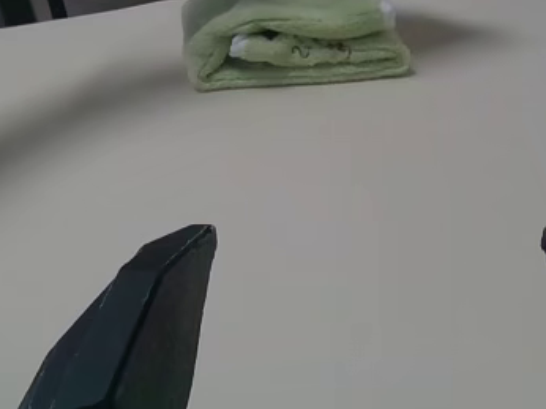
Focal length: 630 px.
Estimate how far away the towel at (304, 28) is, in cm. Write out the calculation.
Physical span ≈ 15.6 cm
Opposite edges: (185, 37), (393, 23)
Span in pixels = √((393 − 185)² + (37 − 23)²) = 208 px
Distance = focal length × physical span ÷ span in pixels = 630 × 15.6 ÷ 208 = 47.2 cm
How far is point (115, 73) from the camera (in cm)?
51.0
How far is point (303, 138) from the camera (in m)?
0.401
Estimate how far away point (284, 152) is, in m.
0.385
